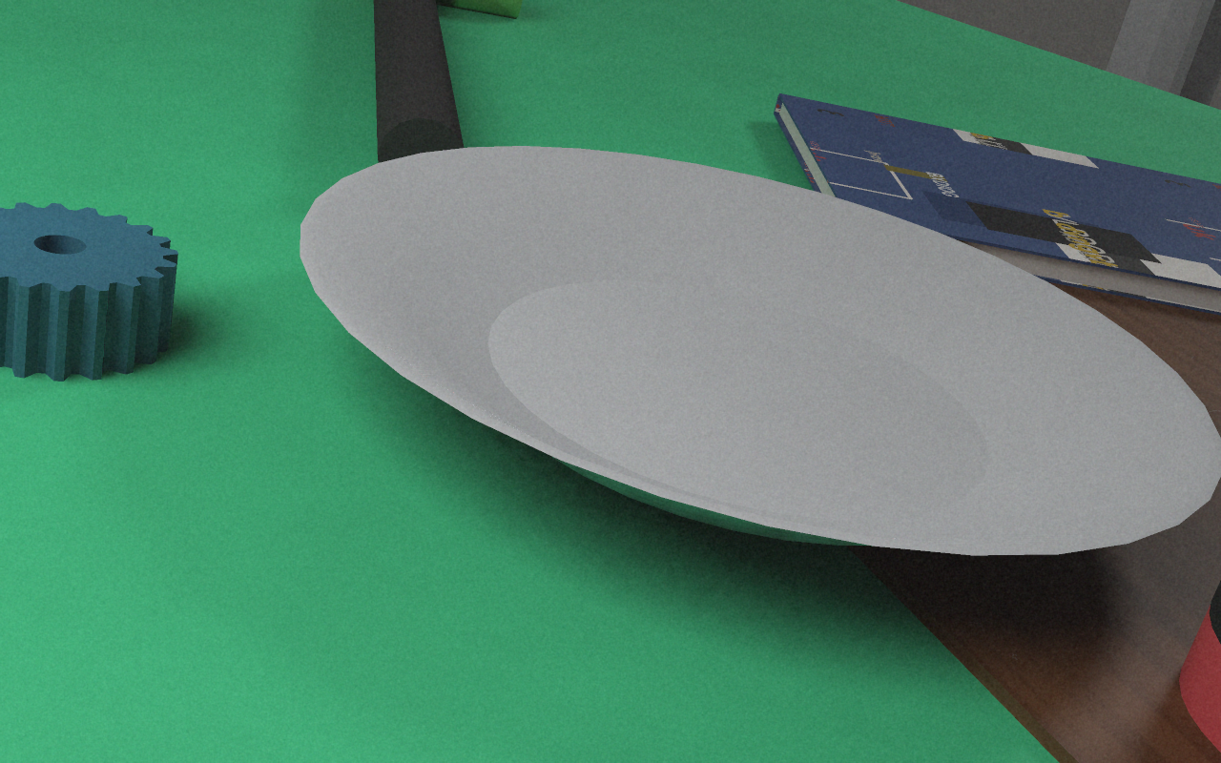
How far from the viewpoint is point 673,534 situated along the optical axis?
0.948 feet

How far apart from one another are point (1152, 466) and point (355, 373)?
170mm

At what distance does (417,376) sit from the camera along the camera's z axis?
26.4cm

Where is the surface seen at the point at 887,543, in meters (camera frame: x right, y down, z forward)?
(0.045, 0.027, 0.245)

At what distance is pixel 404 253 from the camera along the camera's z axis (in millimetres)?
343

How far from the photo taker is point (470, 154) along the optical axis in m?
0.390

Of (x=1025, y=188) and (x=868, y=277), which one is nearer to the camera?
(x=868, y=277)

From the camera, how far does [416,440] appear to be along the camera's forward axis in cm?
30.1

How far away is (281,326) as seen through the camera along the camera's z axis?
0.336m

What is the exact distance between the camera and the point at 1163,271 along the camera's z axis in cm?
48.8

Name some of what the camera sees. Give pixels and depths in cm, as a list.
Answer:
- gear (81,292): 28.8 cm

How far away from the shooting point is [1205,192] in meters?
0.610

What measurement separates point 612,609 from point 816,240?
181mm

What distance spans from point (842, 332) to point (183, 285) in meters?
0.165

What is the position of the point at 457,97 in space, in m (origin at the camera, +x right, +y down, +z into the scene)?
(-0.055, -0.103, 0.541)

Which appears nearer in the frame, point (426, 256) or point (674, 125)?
point (426, 256)

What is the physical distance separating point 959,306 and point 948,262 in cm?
1.7

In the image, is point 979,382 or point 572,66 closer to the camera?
point 979,382
